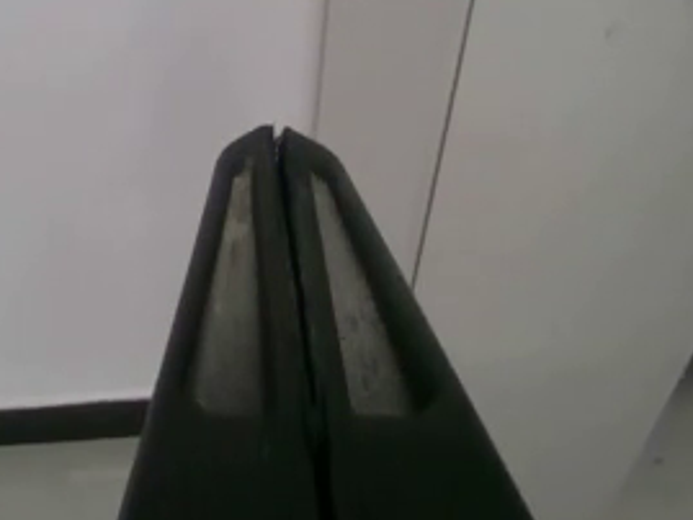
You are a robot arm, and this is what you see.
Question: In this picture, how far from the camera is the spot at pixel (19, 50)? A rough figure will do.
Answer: ~23 inches

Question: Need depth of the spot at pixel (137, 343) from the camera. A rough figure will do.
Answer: ~33 inches

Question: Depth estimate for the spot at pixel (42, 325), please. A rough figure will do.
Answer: ~31 inches

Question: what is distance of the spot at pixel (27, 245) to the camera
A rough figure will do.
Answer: ~28 inches

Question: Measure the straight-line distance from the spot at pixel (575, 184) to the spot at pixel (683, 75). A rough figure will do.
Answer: ~3 inches

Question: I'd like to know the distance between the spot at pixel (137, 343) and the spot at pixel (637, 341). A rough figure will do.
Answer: ~18 inches

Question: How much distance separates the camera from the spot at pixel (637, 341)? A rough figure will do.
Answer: ~24 inches

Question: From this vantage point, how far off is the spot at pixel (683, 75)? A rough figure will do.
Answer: ~17 inches

